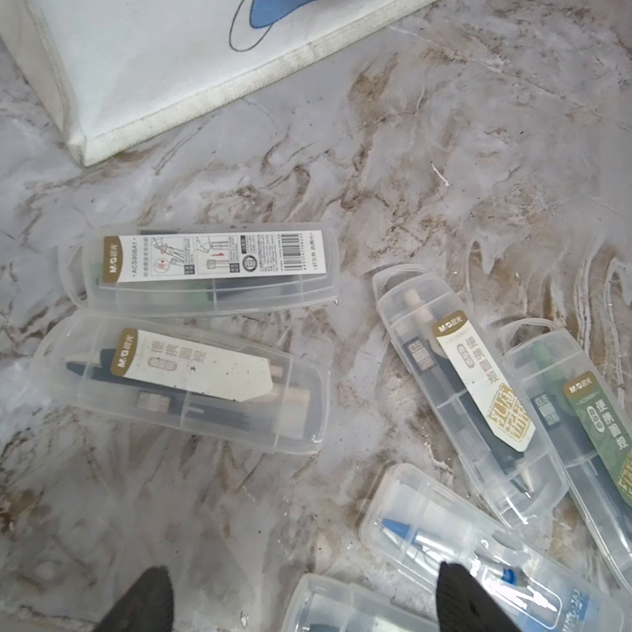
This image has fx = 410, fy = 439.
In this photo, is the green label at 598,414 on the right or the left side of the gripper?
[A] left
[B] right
B

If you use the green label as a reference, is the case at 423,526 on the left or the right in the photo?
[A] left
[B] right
A

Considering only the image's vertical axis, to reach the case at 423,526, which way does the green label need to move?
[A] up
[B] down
B

